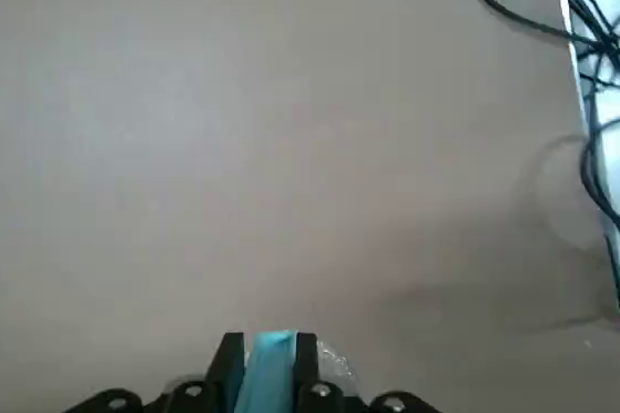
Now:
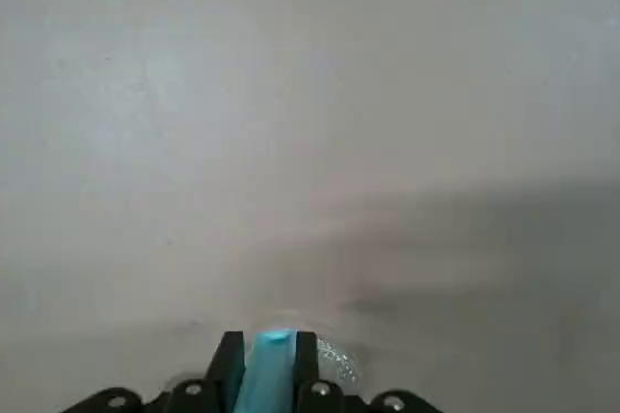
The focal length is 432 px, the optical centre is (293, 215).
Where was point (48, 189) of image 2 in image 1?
[127, 130]
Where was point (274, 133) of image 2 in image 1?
[264, 82]
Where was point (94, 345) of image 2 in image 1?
[163, 228]
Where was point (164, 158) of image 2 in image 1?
[199, 103]
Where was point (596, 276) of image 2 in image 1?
[462, 149]
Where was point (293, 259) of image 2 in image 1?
[282, 157]
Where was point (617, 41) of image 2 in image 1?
[454, 11]
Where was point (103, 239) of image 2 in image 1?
[164, 158]
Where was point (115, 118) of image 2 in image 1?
[167, 81]
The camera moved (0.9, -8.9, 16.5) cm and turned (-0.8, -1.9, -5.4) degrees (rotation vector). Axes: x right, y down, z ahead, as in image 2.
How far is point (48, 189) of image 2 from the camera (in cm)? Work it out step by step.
Same point in image 1: (127, 130)
Lens distortion: small
Corrected for the turn = (127, 130) rotated by (0.8, 1.9, 5.4) degrees = (152, 110)
Shift in x = 152 - 48 = 104 px
Pixels from centre = 152 - 293 = -141 px
Depth = (focal length · move right - pixels from centre · move ahead) / shift = (432 · 0.9 - (-141) · 16.5) / 104 = (388.8 - (-2326.5)) / 104 = 2715.3 / 104 = 26.1 cm
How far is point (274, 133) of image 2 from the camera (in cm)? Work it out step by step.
Same point in image 1: (264, 82)
Lens distortion: small
Corrected for the turn = (264, 82) rotated by (0.8, 1.9, 5.4) degrees = (291, 74)
Shift in y = 74 - 133 = -59 px
Pixels from centre = 74 - 215 = -141 px
Depth = (focal length · move down - pixels from centre · move ahead) / shift = (432 · (-8.9) - (-141) · 16.5) / (-59) = (-3844.8 - (-2326.5)) / (-59) = -1518.3 / (-59) = 25.7 cm
